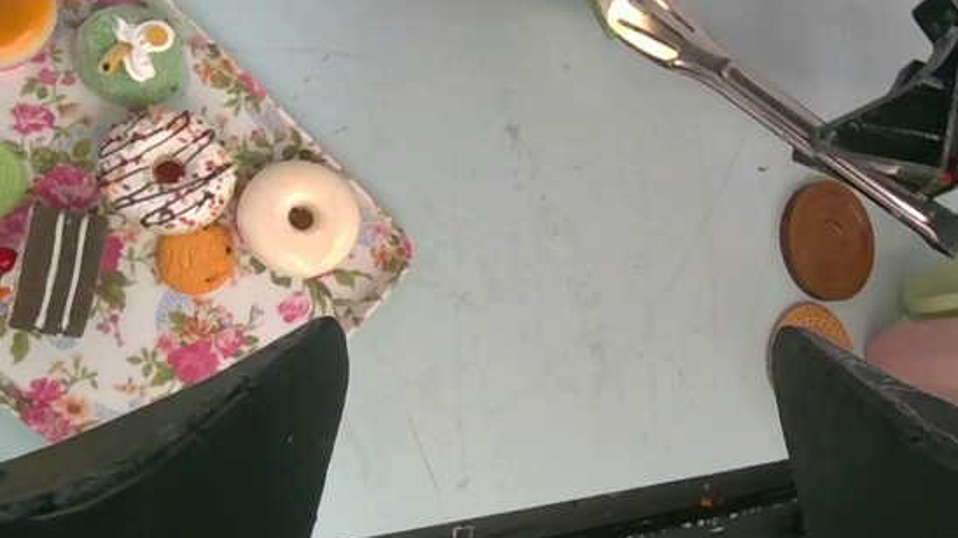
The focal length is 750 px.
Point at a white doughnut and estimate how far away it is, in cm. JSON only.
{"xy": [299, 206], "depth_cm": 44.8}
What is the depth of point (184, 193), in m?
0.404
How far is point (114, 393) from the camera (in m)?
0.409
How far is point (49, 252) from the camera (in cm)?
37.9
